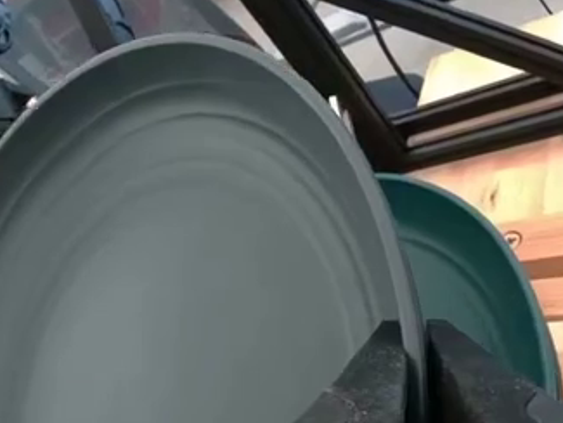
- Taking 80 mm as the threshold, is point (215, 215) beyond it from the camera? Answer yes or no.
- yes
- Find the distance between point (442, 403) and the camera. In millimeters, please.
- approx. 82 mm
- point (14, 318) vs point (215, 231), which is further away
- point (14, 318)
